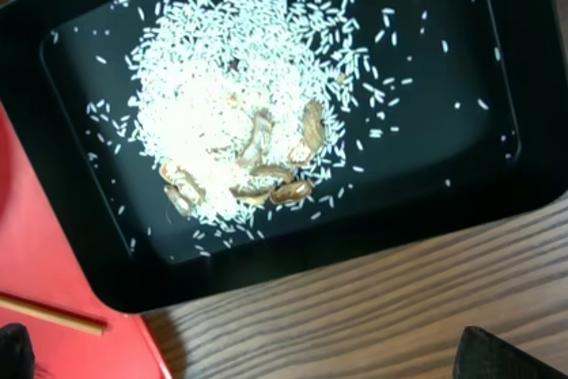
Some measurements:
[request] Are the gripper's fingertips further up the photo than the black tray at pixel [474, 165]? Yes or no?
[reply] No.
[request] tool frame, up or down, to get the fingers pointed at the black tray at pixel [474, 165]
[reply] Down.
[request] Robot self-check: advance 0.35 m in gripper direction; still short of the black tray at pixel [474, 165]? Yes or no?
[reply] No.
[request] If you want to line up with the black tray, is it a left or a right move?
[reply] Right.
